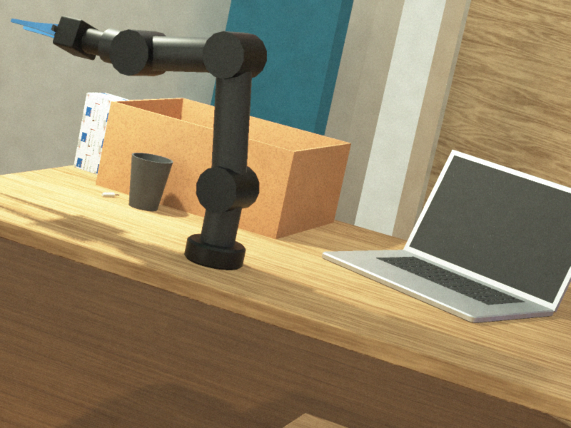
1. How far back from the lens is the surface at column 411, row 290? No need to be exact. Say it as you would aloud.
Seven feet.
2. What's the distance from my viewpoint to the cup @ column 148, row 180? No need to be exact. Say it as you would aloud.
Eight feet.
3. Who is nearer to the camera, the surface at column 458, row 104 or the laptop @ column 480, row 245?
The laptop @ column 480, row 245.
4. How far away from the viewer does the surface at column 118, row 146 sit? No need to be exact. Say it as you would aloud.
Nine feet.
5. What's the spatial distance between the laptop @ column 480, row 245 and the surface at column 411, row 290? No need to be exact. Say it as you would aloud.
One foot.
